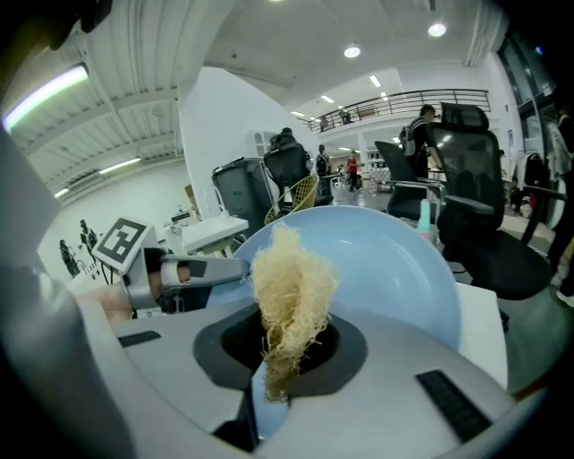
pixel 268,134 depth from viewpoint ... 264.6 cm
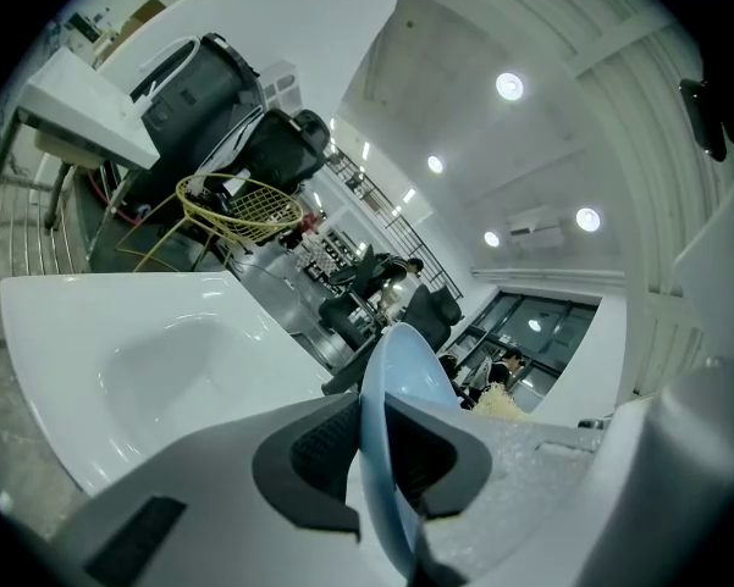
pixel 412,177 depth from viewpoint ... 547.7 cm
